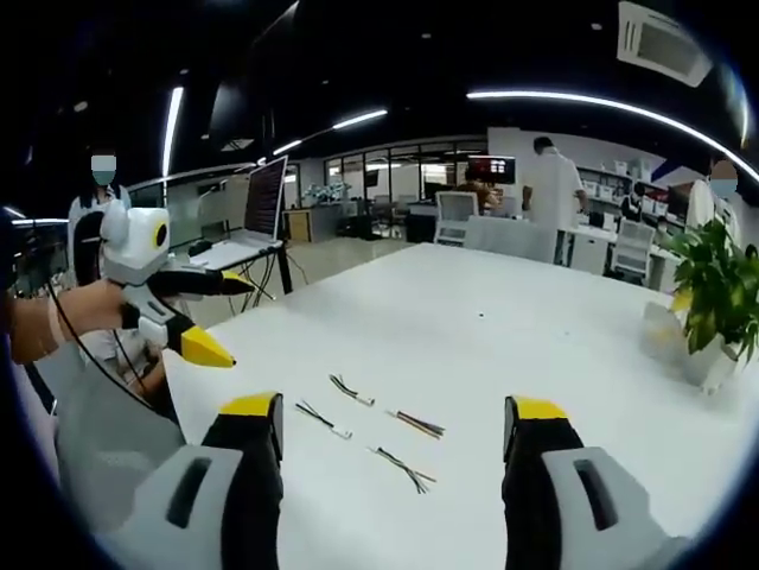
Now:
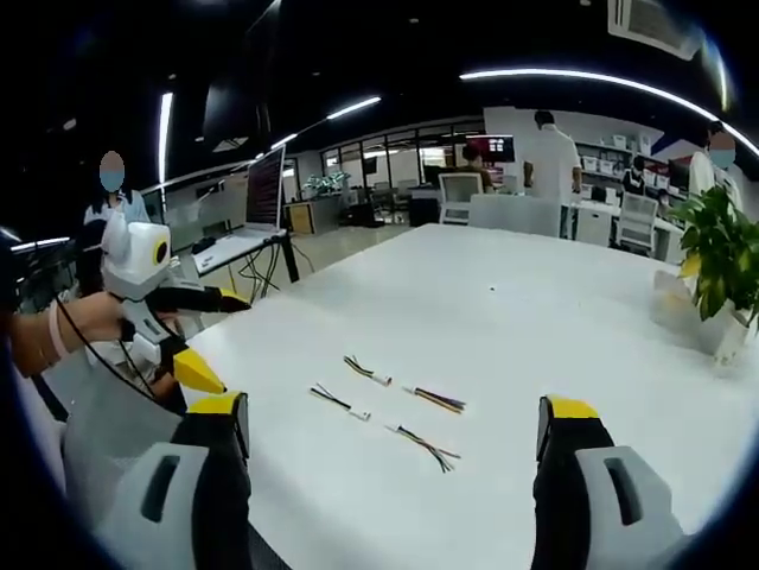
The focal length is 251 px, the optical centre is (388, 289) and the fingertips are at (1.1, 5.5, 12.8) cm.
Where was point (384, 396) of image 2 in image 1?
[367, 417]
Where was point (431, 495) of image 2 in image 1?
[406, 515]
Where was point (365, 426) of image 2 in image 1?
[347, 445]
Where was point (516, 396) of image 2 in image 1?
[494, 423]
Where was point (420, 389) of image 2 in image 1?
[402, 413]
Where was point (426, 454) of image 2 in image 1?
[403, 476]
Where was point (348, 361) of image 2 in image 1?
[333, 380]
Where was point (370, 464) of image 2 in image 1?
[349, 482]
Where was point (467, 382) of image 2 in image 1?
[448, 408]
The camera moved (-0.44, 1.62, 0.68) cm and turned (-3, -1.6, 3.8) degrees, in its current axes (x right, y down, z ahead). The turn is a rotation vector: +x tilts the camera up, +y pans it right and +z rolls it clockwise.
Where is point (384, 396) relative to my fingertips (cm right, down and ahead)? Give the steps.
Match in image 1: (367, 417)
Lens distortion: small
Corrected for the turn = (367, 417) rotated by (3, 1.6, -3.8) degrees = (382, 402)
Disparity in y = 402 − 396 = 6 px, too small to triangulate
Depth ≈ 30.0 cm
Right of the camera ≈ -0.5 cm
Down from the camera ≈ 13.7 cm
Offset = (right, down, depth) − fingertips = (-0.5, 13.7, 30.0) − (1.1, 5.5, 12.8) = (-1.6, 8.2, 17.2) cm
Between the fingers? no
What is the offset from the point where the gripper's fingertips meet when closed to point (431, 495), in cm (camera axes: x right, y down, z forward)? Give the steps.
Match in image 1: (406, 515)
Lens distortion: too large to triangulate
Depth ≈ 17.2 cm
Right of the camera ≈ 4.0 cm
Down from the camera ≈ 19.3 cm
Offset = (right, down, depth) − fingertips = (4.0, 19.3, 17.2) − (1.1, 5.5, 12.8) = (2.9, 13.8, 4.4) cm
Between the fingers? no
